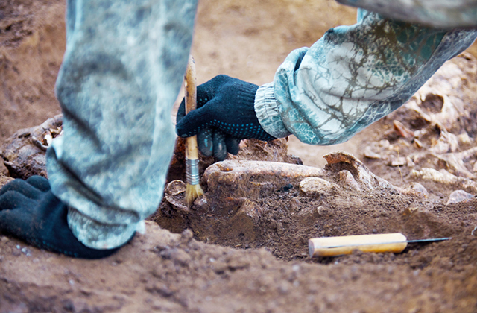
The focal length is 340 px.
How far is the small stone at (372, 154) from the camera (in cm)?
364.6
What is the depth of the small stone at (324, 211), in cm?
172.1
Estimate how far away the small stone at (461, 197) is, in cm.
241.6
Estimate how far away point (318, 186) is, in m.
2.031
